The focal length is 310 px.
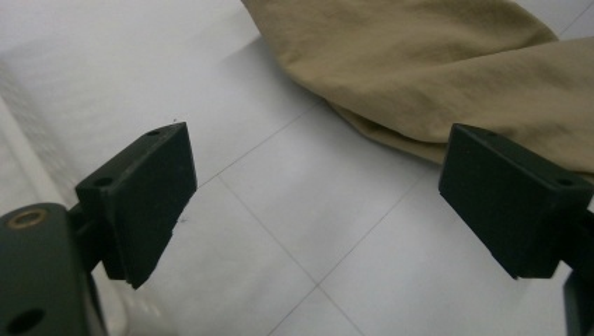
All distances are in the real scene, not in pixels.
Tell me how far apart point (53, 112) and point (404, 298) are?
10.32 inches

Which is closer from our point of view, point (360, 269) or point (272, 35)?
point (360, 269)

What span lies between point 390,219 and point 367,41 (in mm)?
122

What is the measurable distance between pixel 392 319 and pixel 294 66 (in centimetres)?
16.5

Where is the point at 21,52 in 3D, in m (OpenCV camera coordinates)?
(-0.222, -0.094, 0.244)

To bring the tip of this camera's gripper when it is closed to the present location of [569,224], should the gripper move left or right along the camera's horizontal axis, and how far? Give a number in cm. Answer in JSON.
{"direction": "right", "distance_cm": 5.5}

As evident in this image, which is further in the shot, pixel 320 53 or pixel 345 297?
pixel 320 53

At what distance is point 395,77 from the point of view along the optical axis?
0.193 metres

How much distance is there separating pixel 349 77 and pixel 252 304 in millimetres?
147

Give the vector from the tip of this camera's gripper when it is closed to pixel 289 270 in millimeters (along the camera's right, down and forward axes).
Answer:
(-9, 62, 62)

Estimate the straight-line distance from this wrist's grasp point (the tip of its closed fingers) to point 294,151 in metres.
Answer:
0.103

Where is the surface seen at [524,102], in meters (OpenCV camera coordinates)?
(0.143, -0.041, 0.190)

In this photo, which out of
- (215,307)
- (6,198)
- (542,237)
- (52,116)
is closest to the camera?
(542,237)

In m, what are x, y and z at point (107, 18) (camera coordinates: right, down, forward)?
(-0.171, -0.135, 0.272)

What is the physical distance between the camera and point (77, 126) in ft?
0.691

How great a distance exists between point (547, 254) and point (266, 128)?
17.6cm

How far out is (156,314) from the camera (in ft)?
0.497

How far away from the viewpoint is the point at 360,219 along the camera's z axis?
18.8 cm

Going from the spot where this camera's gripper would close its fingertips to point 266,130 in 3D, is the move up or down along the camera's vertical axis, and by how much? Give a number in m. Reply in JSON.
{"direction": "up", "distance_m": 0.022}

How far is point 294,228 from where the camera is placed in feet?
0.597

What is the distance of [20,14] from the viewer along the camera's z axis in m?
0.267

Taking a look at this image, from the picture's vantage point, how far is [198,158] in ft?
0.665

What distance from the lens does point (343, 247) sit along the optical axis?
0.178 metres

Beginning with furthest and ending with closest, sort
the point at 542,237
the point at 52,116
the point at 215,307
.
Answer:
the point at 52,116, the point at 215,307, the point at 542,237

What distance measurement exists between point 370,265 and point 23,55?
12.11 inches

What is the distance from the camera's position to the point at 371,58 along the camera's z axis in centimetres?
20.3
